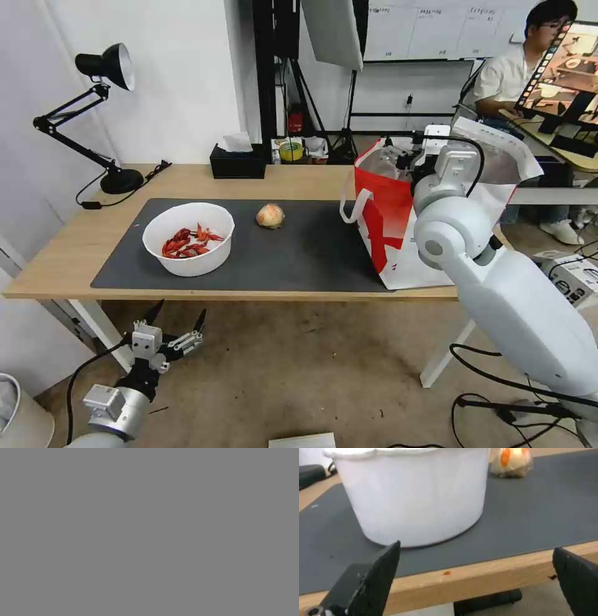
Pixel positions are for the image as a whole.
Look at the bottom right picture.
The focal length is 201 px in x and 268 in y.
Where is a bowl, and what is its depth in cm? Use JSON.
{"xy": [419, 496], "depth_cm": 22.6}
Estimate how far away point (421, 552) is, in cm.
25.3
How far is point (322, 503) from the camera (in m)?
0.43
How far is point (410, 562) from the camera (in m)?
0.24
